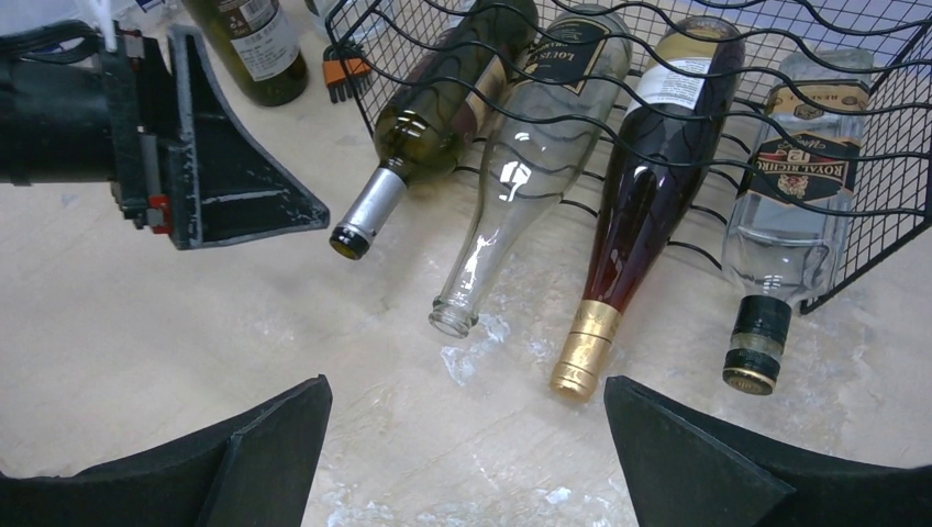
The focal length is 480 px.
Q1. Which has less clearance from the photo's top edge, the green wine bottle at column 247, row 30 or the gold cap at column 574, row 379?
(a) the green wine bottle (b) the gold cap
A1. a

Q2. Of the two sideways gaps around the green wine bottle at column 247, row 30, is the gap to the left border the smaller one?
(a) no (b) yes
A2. b

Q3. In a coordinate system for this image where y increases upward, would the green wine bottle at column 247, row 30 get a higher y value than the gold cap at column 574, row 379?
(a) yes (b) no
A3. a

